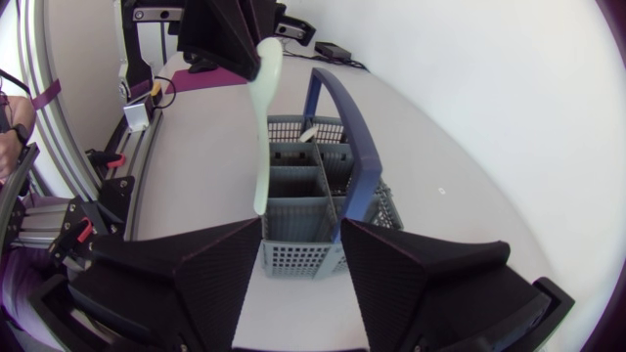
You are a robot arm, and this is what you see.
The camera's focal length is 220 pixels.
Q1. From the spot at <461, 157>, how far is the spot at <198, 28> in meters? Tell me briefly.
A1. Measured point to point, the spot at <461, 157> and the spot at <198, 28> are 0.721 m apart.

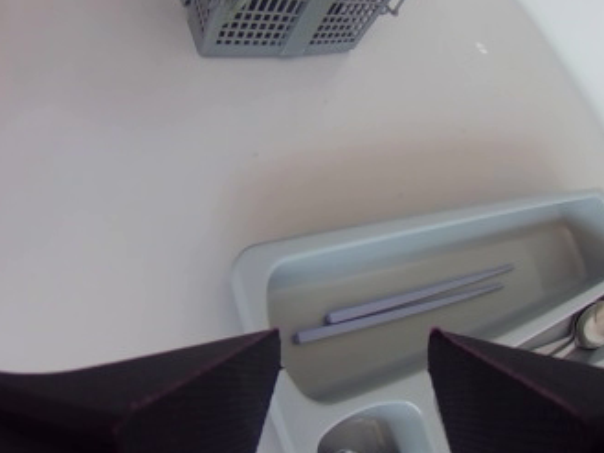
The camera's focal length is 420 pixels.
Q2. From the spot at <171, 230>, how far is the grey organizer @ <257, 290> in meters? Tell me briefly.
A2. Measured point to point, the spot at <171, 230> and the grey organizer @ <257, 290> are 0.067 m apart.

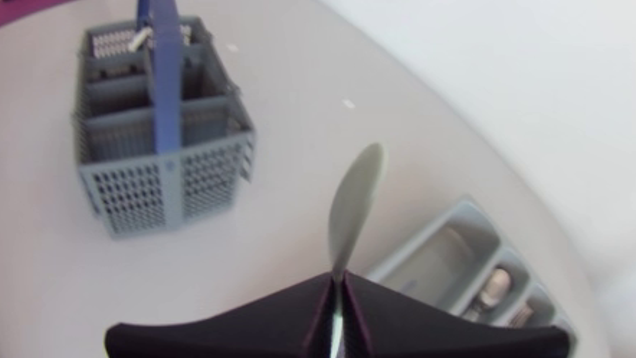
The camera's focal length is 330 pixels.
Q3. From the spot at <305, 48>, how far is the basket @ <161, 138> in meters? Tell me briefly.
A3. Measured point to point, the spot at <305, 48> and the basket @ <161, 138> are 0.483 m apart.

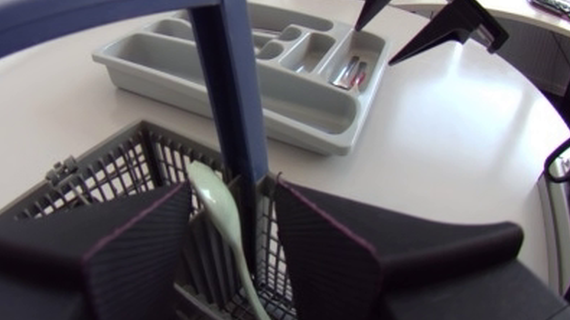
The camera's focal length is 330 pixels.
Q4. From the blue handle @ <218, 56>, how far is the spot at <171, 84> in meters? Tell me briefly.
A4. Measured point to point, the blue handle @ <218, 56> and the spot at <171, 84> are 0.260 m apart.

